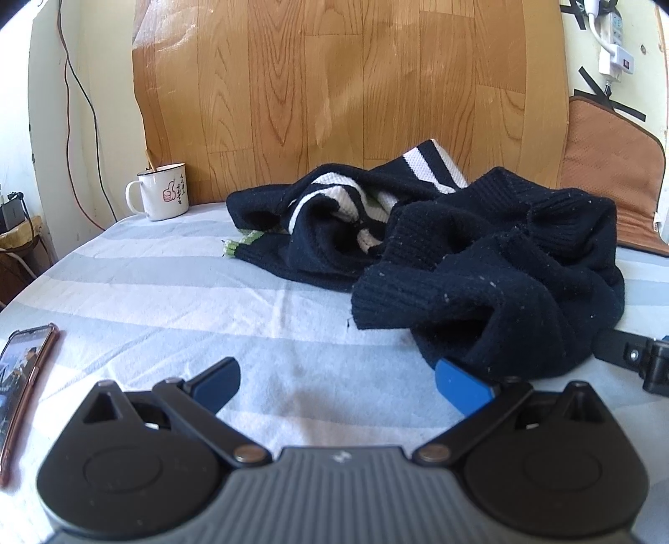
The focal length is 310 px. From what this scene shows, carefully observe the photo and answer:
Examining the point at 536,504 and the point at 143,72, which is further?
the point at 143,72

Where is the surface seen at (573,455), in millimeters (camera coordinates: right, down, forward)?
(53, 38, 49)

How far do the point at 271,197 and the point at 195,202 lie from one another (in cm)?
32.9

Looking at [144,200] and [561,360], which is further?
[144,200]

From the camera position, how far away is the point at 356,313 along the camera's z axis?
17.3 centimetres

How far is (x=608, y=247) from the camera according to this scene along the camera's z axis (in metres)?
0.209

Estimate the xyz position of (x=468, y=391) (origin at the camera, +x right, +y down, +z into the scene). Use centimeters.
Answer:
(4.8, 3.9, 10.8)

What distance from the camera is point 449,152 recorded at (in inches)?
17.80

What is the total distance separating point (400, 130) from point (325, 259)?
35.2cm

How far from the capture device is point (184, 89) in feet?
1.310

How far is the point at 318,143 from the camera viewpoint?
1.513 feet

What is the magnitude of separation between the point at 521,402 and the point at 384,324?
95 millimetres

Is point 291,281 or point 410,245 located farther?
point 291,281

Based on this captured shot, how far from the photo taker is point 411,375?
7.00 inches

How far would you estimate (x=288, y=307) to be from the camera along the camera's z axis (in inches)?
9.38

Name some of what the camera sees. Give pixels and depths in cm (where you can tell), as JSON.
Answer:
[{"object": "phone", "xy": [21, 377]}, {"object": "sweater", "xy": [481, 260], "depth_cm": 19.9}, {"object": "blue-and-white striped sheet", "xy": [167, 293], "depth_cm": 25.8}, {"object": "mug", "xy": [161, 191], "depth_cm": 43.9}, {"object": "ribbed cuff", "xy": [389, 301], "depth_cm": 15.5}, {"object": "wood-grain board", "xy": [335, 84], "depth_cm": 40.6}]

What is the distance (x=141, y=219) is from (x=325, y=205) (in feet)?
1.405

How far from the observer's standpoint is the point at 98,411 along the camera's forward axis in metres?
0.069
